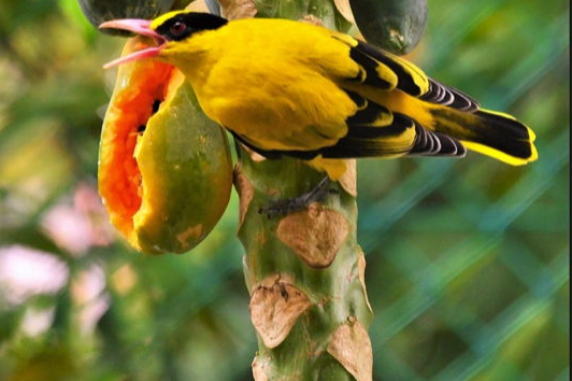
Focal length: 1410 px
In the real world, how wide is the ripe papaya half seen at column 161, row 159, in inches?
I'd put it at 2.9 in.
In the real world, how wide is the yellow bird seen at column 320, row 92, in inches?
I'd put it at 3.0 in.
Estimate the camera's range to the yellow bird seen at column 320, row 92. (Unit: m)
I'd say 0.858 m.
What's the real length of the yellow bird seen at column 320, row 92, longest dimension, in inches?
Looks like 10.7 in.
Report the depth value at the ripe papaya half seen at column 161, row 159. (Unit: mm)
Its depth is about 772 mm.
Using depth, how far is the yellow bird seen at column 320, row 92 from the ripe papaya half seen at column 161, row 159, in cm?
Around 13.0 cm, point to point.
